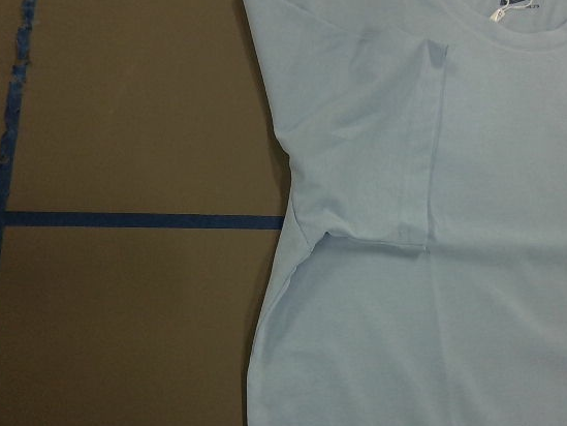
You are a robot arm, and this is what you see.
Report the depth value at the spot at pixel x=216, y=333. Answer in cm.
31.8
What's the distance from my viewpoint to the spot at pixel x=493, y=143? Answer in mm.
389
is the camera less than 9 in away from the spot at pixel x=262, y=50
Nope
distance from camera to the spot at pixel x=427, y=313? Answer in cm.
33.9
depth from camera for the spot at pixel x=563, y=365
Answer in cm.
34.1
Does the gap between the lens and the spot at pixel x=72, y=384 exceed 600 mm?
Nope
